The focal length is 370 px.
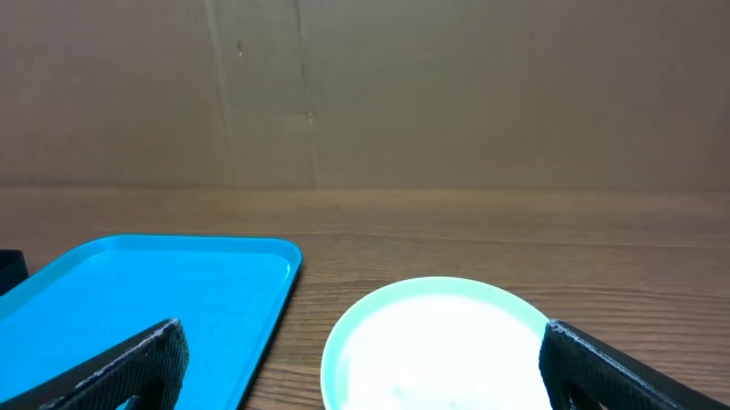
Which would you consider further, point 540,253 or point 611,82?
point 611,82

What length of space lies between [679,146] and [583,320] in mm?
395

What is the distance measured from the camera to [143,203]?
62.9 centimetres

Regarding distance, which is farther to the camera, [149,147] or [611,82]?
[149,147]

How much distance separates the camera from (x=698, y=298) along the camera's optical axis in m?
0.363

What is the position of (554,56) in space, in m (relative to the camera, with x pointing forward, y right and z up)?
(0.523, 0.275, 0.210)

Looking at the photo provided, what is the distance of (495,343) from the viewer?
1.026 feet

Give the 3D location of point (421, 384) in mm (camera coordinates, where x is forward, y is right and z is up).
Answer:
(282, 46, -139)

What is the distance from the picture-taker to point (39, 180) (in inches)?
28.78

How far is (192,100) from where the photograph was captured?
61.9 centimetres

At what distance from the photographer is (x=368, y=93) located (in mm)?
578

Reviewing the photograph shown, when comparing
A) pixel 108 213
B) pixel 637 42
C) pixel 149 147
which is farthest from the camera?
pixel 149 147

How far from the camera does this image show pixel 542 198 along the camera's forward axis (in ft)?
1.895

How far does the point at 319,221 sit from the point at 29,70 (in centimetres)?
58.3

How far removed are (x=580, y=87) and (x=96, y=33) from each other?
29.79 inches

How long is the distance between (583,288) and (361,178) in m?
0.370

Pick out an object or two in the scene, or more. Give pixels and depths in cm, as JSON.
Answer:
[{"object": "round plate", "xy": [439, 342], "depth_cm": 31.6}, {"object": "cardboard wall", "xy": [365, 91], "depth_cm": 57.7}]

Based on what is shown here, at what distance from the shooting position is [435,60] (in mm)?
545
